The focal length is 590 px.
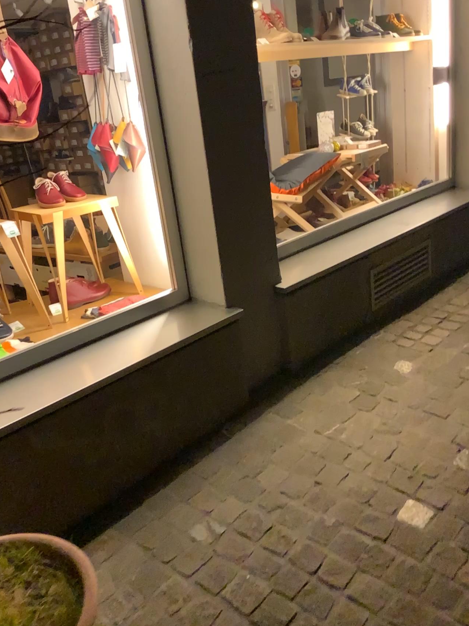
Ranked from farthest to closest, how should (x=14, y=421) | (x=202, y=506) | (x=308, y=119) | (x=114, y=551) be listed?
(x=308, y=119), (x=202, y=506), (x=114, y=551), (x=14, y=421)

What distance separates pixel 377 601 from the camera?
61.8 inches

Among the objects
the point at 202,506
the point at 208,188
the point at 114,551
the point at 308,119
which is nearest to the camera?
the point at 114,551

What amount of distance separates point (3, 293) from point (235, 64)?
1375mm

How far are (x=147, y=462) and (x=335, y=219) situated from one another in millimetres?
1859

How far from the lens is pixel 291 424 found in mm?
2348

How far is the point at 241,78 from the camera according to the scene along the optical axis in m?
2.25

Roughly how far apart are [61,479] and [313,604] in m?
0.87

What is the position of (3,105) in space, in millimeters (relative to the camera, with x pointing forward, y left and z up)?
(2355, 935, 839)

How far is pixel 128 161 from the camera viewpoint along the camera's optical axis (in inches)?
102

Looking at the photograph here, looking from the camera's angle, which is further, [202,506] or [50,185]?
[50,185]

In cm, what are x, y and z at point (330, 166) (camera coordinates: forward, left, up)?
(344, -57, 87)

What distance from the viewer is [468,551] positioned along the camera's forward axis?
1.67 m

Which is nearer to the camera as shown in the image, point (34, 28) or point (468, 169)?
point (34, 28)

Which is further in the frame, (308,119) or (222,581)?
(308,119)

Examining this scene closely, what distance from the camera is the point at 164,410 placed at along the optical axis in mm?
2180

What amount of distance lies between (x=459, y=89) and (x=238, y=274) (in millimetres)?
2431

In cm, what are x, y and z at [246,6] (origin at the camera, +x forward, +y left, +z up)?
(222, -5, 118)

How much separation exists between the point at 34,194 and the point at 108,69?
0.75 m

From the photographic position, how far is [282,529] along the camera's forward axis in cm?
184

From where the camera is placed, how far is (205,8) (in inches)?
81.8

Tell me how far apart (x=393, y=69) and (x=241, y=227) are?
8.10 feet

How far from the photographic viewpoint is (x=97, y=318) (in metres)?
2.34
